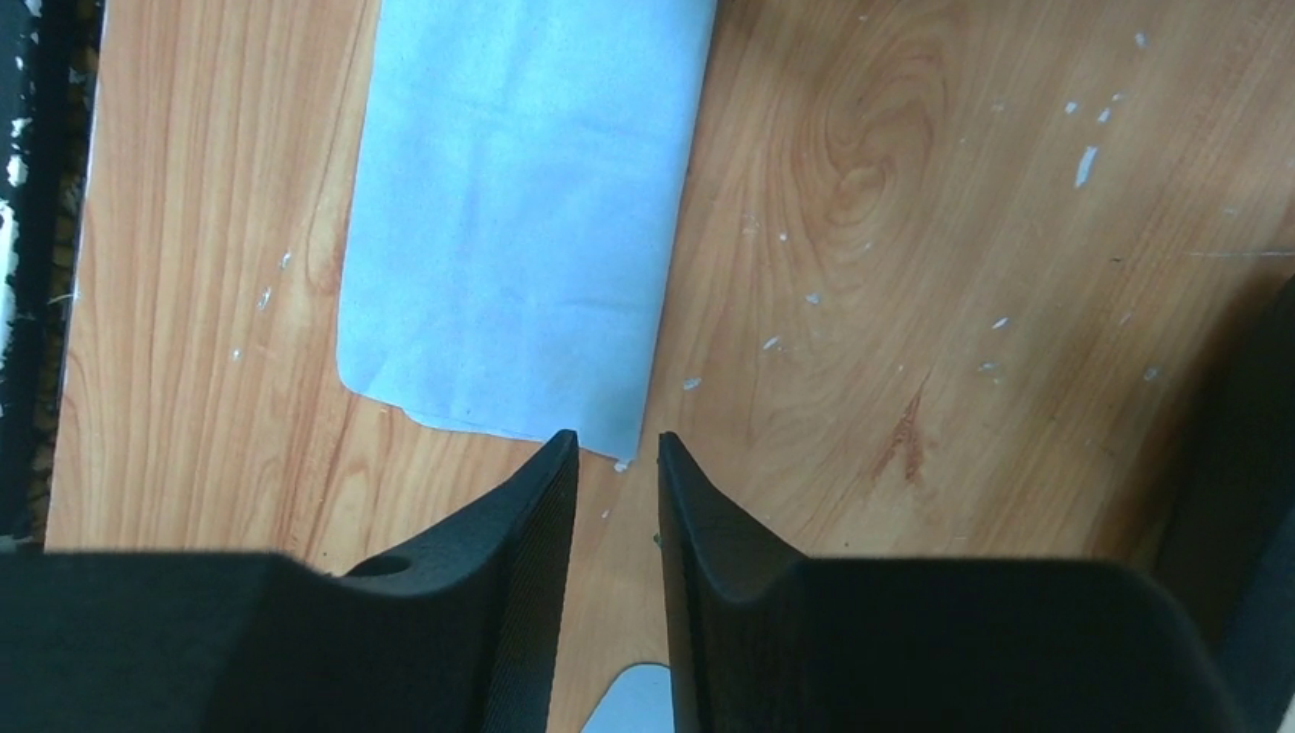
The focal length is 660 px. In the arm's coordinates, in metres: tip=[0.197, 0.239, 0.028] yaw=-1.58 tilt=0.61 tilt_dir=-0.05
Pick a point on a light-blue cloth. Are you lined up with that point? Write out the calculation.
Light-blue cloth: at (532, 113)
Going straight down, the gripper lands at: (616, 428)
Offset right in the picture ≈ -0.018 m
Offset up in the picture ≈ 0.073 m
Picture right, in the arm's axes = (cos(yaw), sin(yaw)) = (cos(-1.58), sin(-1.58)) = (-0.009, -1.000)
Picture up, in the arm's axes = (-sin(yaw), cos(yaw)) = (1.000, -0.009)
Move = offset right × picture right + offset up × picture up = -0.018 × (-0.009, -1.000) + 0.073 × (1.000, -0.009) = (0.073, 0.017) m
New position = tip + move = (0.197, 0.239) + (0.073, 0.017) = (0.270, 0.256) m
Length of the move = √(0.073² + 0.017²) = 0.075 m
Lined up (within 0.02 m)? 0.075 ≥ 0.02, so no
